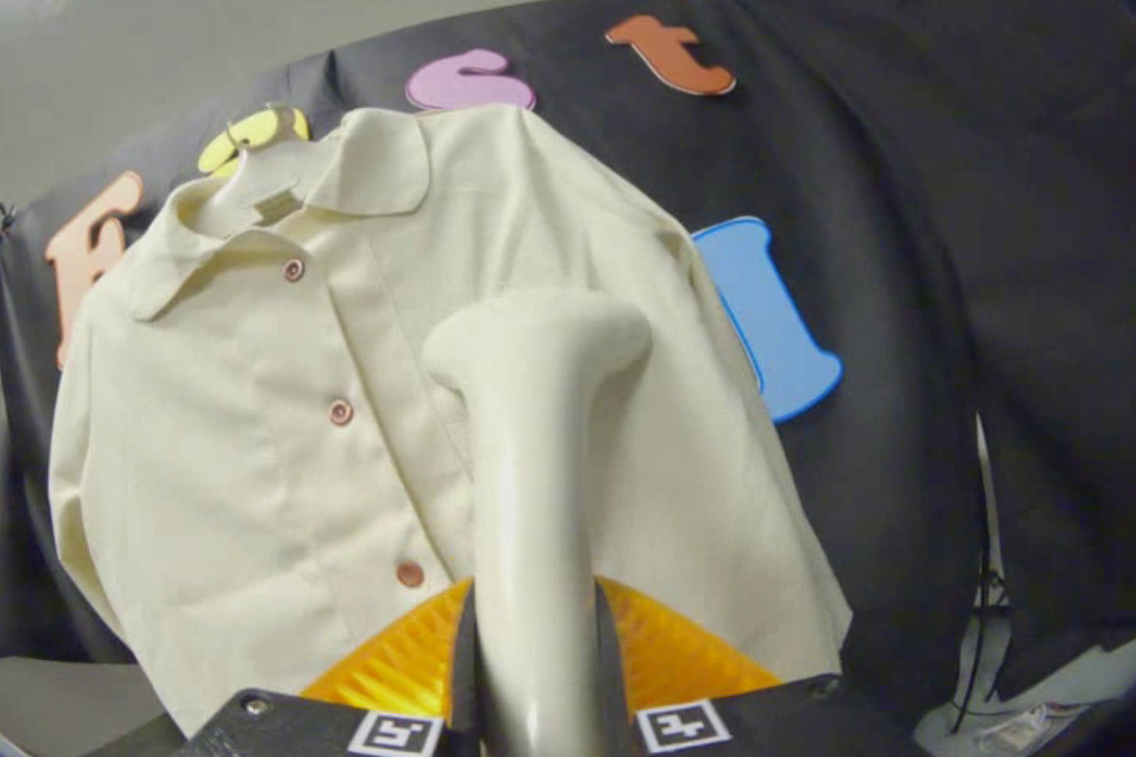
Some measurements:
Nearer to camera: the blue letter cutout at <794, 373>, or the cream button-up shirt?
Looks like the cream button-up shirt.

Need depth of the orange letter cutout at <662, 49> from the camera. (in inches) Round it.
The depth is 31 in.

